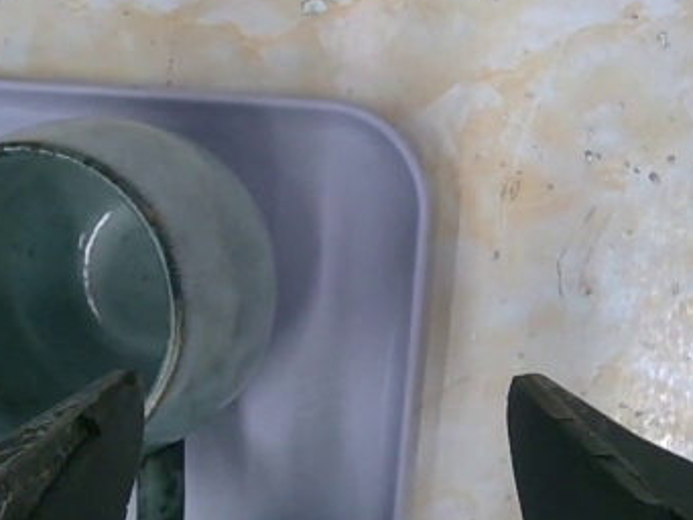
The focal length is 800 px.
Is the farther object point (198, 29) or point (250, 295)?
point (198, 29)

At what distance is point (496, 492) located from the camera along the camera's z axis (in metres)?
0.264

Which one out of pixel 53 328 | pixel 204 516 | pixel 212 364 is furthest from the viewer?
pixel 204 516

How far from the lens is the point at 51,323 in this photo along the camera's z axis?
0.255 meters

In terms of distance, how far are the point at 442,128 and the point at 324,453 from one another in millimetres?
115

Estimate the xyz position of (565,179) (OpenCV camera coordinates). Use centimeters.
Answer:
(7.0, -2.5, 25.4)

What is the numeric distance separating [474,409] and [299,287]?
7.1cm

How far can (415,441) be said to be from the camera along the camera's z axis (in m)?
0.267

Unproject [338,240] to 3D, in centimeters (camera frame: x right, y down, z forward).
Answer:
(-0.3, -0.6, 26.4)

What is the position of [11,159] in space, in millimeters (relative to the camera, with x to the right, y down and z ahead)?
(-82, -25, 195)

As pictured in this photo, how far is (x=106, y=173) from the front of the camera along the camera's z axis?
18.4cm

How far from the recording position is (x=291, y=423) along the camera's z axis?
0.270 meters

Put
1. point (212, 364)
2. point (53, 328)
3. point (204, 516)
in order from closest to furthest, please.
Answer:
point (212, 364) < point (53, 328) < point (204, 516)

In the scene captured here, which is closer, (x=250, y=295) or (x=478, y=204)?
(x=250, y=295)

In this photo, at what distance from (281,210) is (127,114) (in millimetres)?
63

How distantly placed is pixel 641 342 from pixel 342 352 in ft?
0.316

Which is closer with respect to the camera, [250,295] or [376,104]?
[250,295]

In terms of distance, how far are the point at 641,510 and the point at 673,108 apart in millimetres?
190

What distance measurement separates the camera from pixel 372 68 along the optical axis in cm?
26.2

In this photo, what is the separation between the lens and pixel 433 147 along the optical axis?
26.0 centimetres

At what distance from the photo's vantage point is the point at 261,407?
0.891ft

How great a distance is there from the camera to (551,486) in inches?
4.77

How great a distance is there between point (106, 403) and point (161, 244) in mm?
59
